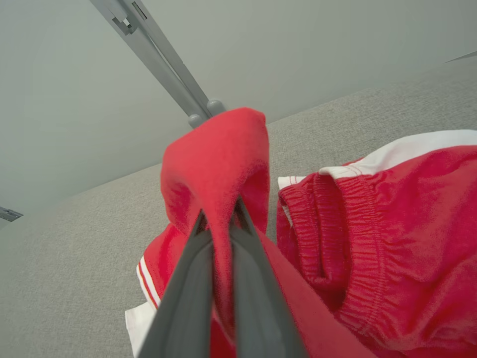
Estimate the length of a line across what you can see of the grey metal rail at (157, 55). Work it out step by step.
Physical size: about 7.2 cm
Edges: (145, 65), (171, 44)
Size in the image = sqrt((171 - 145)^2 + (65 - 44)^2) = 33 px
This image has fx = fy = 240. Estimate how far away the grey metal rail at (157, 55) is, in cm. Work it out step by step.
Distance from the camera = focal length * physical size / size in the image = 240 * 7.2 / 33 = 52.4 cm
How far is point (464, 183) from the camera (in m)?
0.120
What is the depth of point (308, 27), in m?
0.471
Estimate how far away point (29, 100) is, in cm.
57.4
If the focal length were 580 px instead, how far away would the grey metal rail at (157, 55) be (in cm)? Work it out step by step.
Distance from the camera = focal length * physical size / size in the image = 580 * 7.2 / 33 = 126.5 cm
